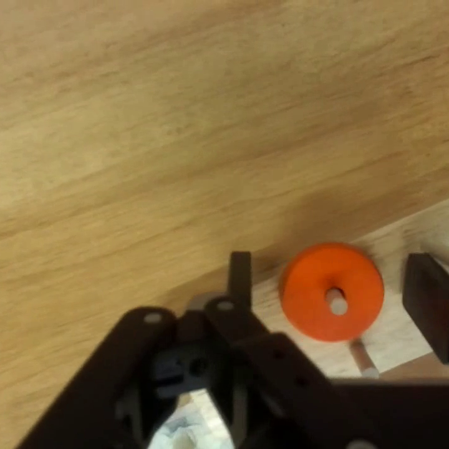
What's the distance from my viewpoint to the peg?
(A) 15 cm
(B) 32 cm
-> (A)
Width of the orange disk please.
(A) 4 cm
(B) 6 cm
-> (A)
